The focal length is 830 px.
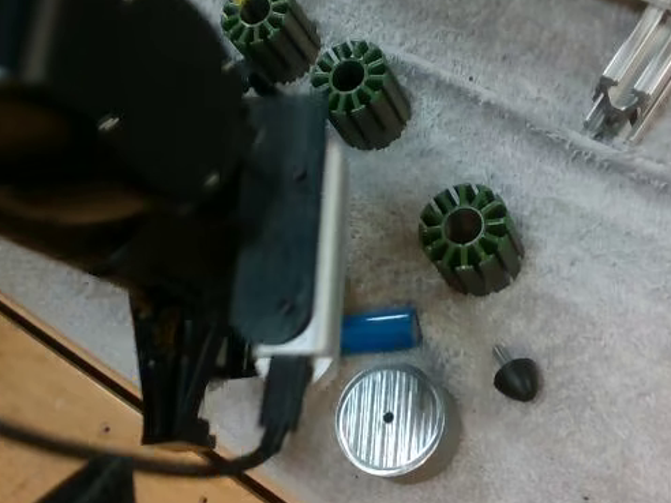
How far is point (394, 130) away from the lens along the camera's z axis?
411 millimetres

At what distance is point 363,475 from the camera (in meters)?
0.367

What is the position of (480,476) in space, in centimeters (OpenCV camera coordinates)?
(6.1, 9.5, 34.8)

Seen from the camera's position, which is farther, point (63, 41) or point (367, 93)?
point (367, 93)

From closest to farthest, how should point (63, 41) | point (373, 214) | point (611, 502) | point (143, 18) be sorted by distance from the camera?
point (63, 41)
point (143, 18)
point (611, 502)
point (373, 214)

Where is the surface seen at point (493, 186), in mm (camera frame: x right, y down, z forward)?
(74, -31, 390)

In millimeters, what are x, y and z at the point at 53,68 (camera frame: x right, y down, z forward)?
(-59, -38, 178)

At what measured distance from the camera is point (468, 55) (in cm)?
41.8

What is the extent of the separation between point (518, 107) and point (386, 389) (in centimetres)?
15.2

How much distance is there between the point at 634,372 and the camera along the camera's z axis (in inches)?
13.38

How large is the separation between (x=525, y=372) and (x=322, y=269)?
12.9cm

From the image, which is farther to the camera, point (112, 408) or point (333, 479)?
point (112, 408)

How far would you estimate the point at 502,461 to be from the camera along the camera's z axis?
0.347 metres

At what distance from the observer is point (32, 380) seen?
0.450 meters

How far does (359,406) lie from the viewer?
1.143 feet

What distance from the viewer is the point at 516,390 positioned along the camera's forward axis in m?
0.342

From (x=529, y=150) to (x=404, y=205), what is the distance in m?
0.064

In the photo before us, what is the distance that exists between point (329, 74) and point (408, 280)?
105 millimetres

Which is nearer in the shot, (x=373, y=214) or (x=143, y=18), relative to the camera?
(x=143, y=18)

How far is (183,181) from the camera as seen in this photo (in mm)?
219

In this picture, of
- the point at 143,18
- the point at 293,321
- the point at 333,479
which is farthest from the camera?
the point at 333,479

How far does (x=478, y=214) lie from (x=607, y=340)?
76 millimetres

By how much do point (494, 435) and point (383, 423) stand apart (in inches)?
1.94
